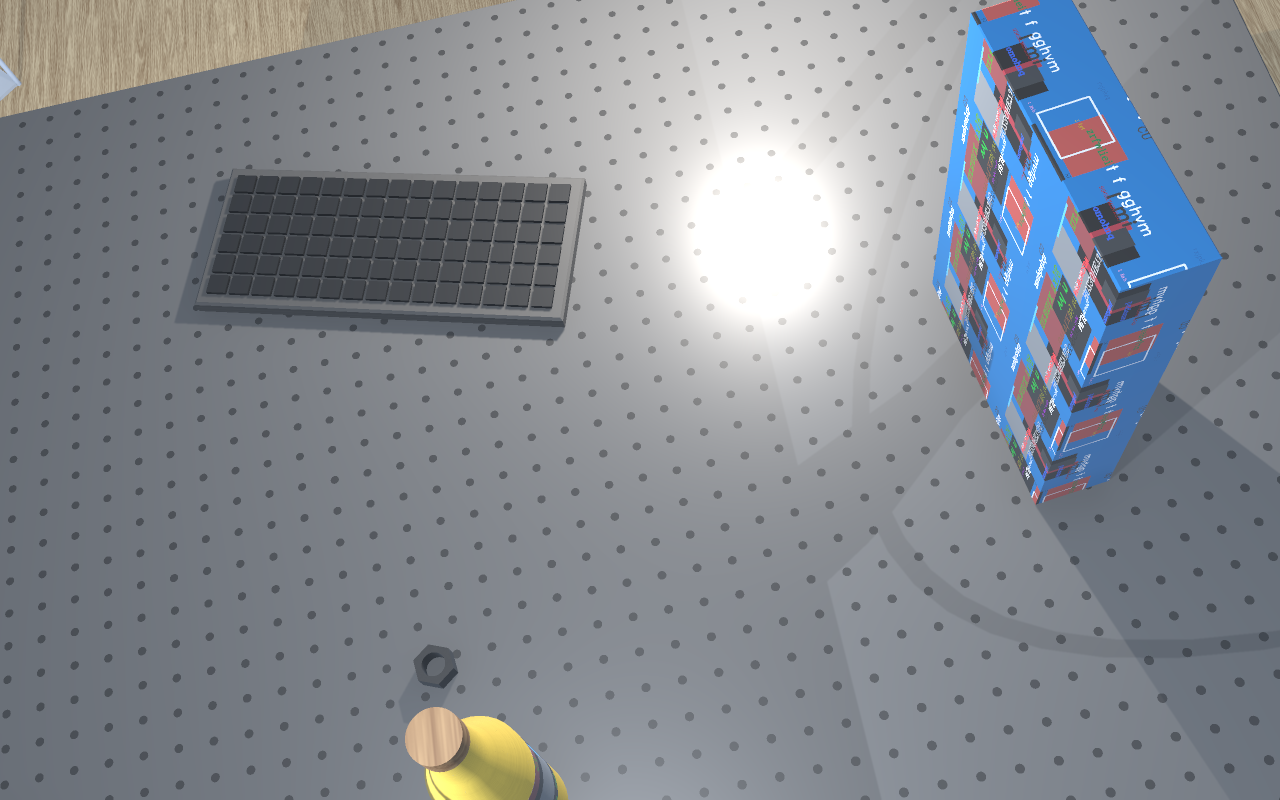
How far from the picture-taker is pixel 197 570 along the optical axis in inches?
39.47

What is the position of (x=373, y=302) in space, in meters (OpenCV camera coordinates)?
(-0.208, -0.076, 1.065)

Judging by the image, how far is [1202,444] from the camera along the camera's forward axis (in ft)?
3.114

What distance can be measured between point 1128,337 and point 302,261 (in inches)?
25.45

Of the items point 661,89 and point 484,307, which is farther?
point 661,89

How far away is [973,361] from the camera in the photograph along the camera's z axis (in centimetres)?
98.4

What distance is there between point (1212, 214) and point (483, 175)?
56.5 cm

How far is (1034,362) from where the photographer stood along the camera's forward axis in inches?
33.24

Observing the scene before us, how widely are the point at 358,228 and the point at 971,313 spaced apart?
48.5 cm

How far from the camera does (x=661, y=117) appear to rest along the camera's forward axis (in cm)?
112.3

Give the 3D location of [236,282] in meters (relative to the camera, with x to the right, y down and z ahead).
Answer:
(-0.321, -0.094, 1.085)

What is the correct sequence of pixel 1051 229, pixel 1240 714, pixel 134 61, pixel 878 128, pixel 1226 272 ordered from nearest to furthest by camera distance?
pixel 1051 229 → pixel 1240 714 → pixel 1226 272 → pixel 878 128 → pixel 134 61

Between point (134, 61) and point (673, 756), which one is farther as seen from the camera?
point (134, 61)

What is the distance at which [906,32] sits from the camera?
44.44 inches

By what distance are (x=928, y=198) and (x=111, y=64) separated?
1.800 metres

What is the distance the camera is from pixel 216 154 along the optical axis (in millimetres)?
1164

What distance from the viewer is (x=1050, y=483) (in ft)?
2.994
